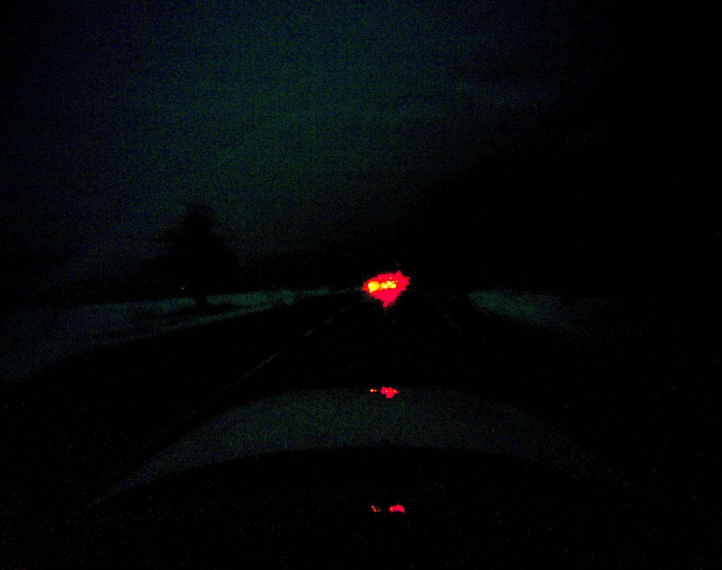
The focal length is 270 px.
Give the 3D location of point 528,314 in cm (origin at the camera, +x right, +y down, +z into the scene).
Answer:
(751, 144, 1249)

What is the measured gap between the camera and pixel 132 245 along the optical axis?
7800 millimetres

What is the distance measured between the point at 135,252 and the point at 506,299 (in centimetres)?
1919

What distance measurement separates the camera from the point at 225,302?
2050 cm

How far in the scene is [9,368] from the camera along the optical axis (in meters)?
4.48

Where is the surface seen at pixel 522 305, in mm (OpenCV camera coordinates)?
(8169, 1132, 14068)

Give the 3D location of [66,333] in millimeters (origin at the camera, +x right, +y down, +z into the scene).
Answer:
(-9804, 1629, 8852)

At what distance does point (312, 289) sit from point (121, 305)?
26.6 m

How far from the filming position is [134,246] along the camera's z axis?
786 cm

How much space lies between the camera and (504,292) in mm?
23863

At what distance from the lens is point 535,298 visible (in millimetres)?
16308

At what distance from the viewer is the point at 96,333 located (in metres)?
9.10

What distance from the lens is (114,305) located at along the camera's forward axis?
762 cm

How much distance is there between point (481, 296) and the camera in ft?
78.7
